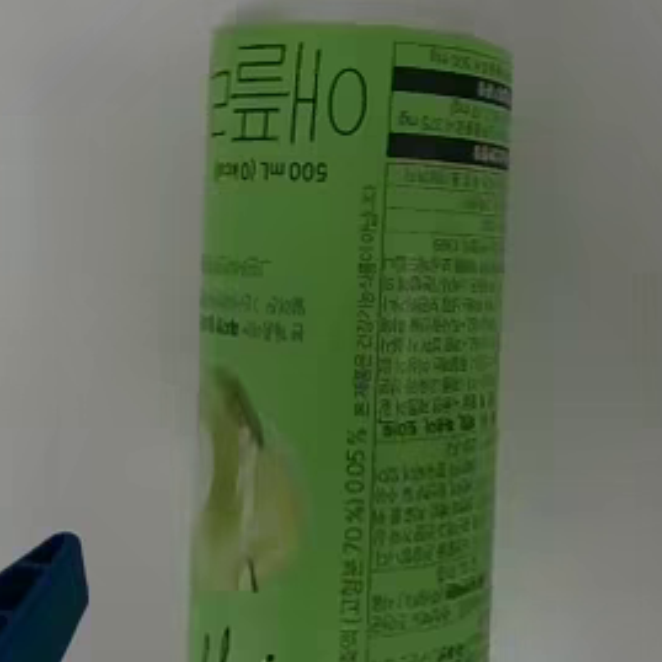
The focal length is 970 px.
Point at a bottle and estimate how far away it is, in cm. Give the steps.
Position in the image: (360, 471)
Edges: (195, 526), (493, 538)
Size in the image = √((493 - 195)² + (538 - 526)²) = 298 px
Real size ≈ 5.8 cm
Distance from the camera = focal length × real size / size in the image = 970 × 5.8 / 298 = 18.9 cm
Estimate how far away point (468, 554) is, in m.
0.187
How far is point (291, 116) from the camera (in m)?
0.176
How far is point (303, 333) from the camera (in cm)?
17.5
